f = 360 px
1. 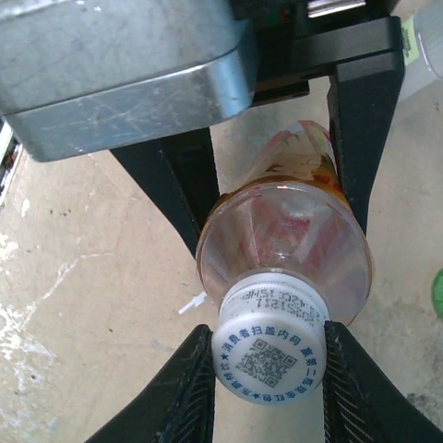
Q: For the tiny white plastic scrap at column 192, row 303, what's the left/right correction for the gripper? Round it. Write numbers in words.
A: Left by six centimetres
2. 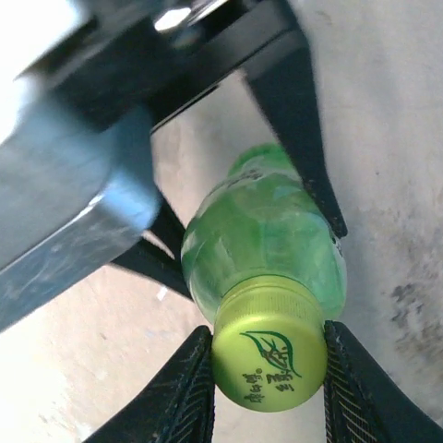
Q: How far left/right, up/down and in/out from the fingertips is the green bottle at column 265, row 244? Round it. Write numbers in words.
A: Left by zero centimetres, then up by one centimetre, then forward by three centimetres
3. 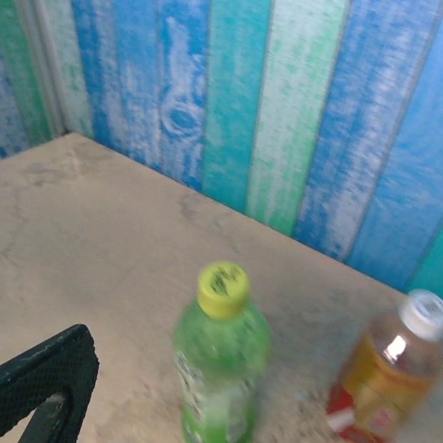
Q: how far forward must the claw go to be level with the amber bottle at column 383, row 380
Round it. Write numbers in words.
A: Twelve centimetres
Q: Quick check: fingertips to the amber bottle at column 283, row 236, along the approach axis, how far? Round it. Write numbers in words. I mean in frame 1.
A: Three centimetres
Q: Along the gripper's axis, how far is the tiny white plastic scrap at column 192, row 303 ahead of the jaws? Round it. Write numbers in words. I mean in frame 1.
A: Fifteen centimetres
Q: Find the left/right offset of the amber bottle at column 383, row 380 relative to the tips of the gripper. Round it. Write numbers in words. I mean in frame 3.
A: Right by nine centimetres
